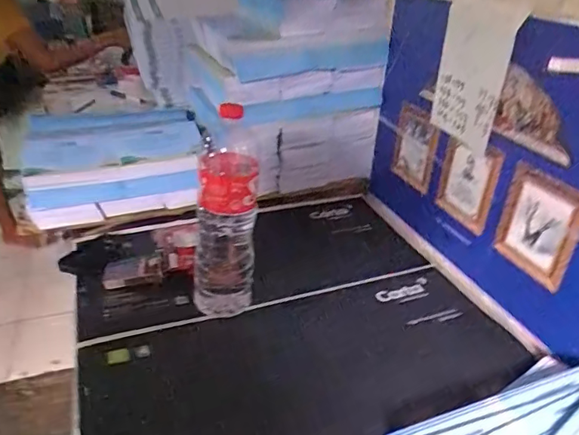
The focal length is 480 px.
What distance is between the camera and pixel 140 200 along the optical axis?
2.937 feet

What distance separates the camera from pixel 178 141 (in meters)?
0.87

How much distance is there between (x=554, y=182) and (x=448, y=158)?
213mm

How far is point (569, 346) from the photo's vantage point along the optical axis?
660 millimetres

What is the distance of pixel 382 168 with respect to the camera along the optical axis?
1.05m

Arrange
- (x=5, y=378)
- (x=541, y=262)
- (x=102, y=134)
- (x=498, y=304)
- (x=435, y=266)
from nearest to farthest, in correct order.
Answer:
1. (x=541, y=262)
2. (x=498, y=304)
3. (x=435, y=266)
4. (x=102, y=134)
5. (x=5, y=378)

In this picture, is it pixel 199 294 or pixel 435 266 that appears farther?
pixel 435 266

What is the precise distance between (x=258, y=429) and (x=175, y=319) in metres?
0.21

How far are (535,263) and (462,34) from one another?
1.180 feet

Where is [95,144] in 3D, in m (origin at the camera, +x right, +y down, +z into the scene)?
(-0.381, -0.143, 0.939)

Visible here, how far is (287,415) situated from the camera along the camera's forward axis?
716 millimetres

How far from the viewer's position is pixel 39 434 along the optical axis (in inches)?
58.20

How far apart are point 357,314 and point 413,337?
91 mm

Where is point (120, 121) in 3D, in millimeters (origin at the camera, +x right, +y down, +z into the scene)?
(-346, -196, 977)

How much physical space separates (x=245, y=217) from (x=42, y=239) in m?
2.06

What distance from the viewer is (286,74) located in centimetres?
89.4

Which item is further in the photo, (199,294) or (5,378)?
(5,378)

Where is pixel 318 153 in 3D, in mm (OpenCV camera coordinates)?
(60, -132, 997)

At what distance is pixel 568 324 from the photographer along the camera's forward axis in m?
0.65

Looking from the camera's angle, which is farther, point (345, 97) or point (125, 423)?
point (345, 97)

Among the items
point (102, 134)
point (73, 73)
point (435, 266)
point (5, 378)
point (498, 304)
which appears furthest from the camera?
point (73, 73)

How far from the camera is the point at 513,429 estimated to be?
0.52m

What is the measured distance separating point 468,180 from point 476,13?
253 millimetres
